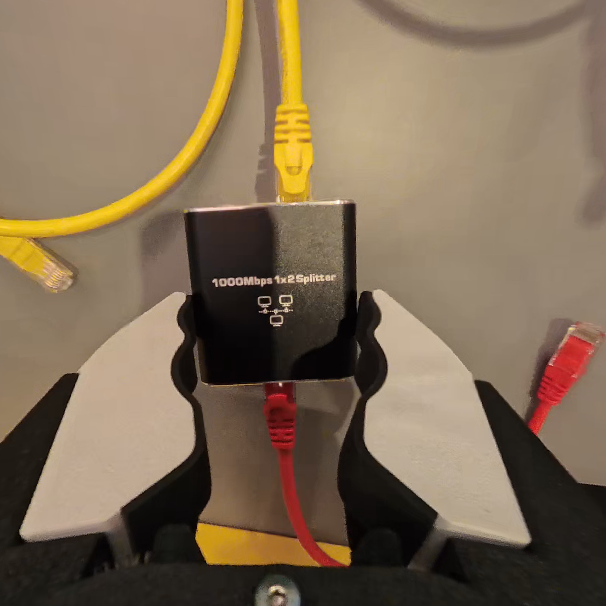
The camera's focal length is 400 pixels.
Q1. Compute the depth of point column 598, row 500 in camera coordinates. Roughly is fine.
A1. 0.21 m

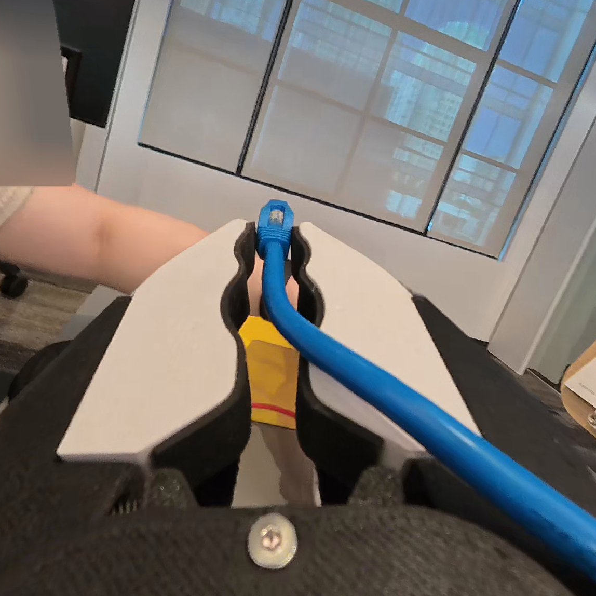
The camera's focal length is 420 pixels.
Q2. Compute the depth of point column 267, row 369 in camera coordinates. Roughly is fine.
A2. 0.45 m

